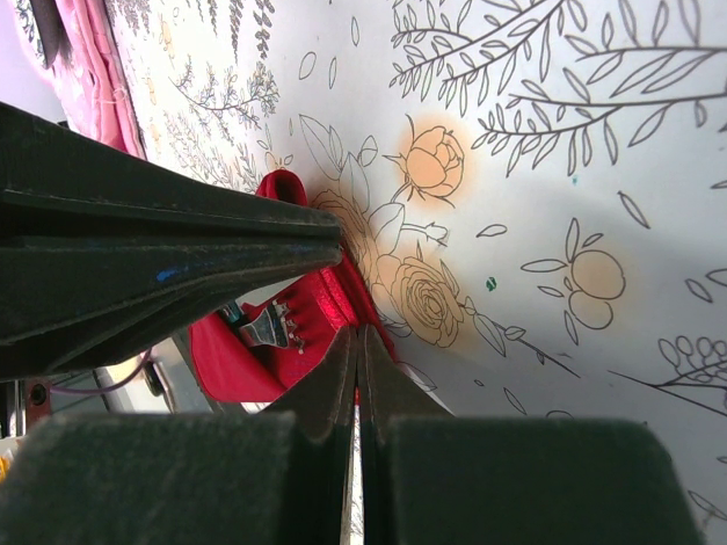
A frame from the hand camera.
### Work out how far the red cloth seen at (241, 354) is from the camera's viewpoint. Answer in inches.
Close to 8.4 inches.

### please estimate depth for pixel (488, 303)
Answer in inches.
Close to 4.3 inches.

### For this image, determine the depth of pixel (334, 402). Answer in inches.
Somewhere near 3.3 inches.

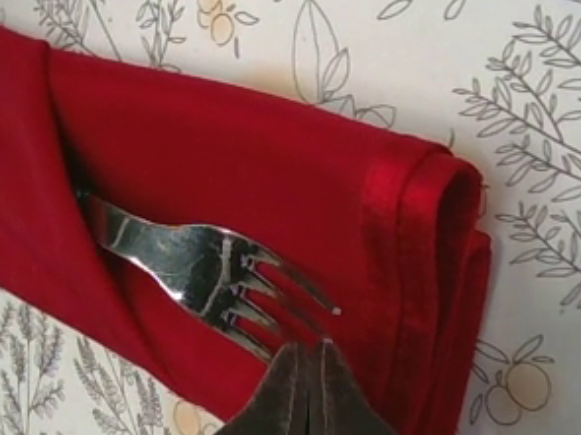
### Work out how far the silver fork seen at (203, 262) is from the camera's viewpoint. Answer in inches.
Close to 7.7 inches.

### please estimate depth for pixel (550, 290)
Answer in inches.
Close to 6.1 inches.

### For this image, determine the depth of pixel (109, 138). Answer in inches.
Somewhere near 8.6 inches.

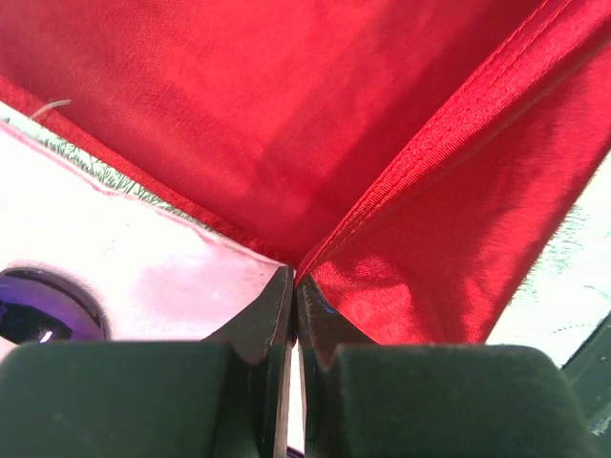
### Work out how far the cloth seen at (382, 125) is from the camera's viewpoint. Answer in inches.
Close to 7.3 inches.

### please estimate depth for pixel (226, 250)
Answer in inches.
Close to 6.8 inches.

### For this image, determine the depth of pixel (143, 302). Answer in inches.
Somewhere near 7.1 inches.

